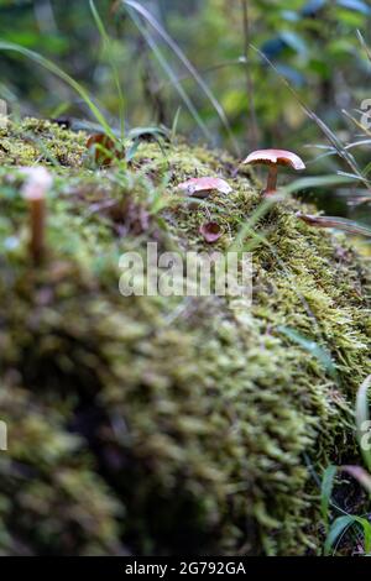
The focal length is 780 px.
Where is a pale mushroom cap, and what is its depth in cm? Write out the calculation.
Pixel: (276, 158)
Edge pixels: (247, 156), (303, 162)
Apparent size = √((303 - 247)² + (162 - 156)²) = 56 px
Real size ≈ 3.7 cm
Distance from the camera = focal length · real size / apparent size = 780 · 3.7 / 56 = 51.5 cm
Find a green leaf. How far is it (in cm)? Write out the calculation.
Pixel: (327, 492)
Edge pixels: (325, 528), (330, 465)
Apparent size = √((330 - 325)² + (528 - 465)²) = 63 px
Real size ≈ 3.2 cm
Distance from the camera = focal length · real size / apparent size = 780 · 3.2 / 63 = 39.6 cm
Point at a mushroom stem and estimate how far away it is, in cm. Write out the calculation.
Pixel: (37, 228)
Edge pixels: (36, 262), (37, 198)
Apparent size = √((37 - 36)² + (262 - 198)²) = 64 px
Real size ≈ 2.8 cm
Distance from the camera = focal length · real size / apparent size = 780 · 2.8 / 64 = 34.1 cm
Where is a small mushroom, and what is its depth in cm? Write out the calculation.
Pixel: (36, 205)
Edge pixels: (36, 167), (37, 262)
Apparent size = √((37 - 36)² + (262 - 167)²) = 95 px
Real size ≈ 4.2 cm
Distance from the camera = focal length · real size / apparent size = 780 · 4.2 / 95 = 34.5 cm
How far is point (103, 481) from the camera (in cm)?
34.0
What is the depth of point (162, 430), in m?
0.347
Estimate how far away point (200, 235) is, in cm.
47.2
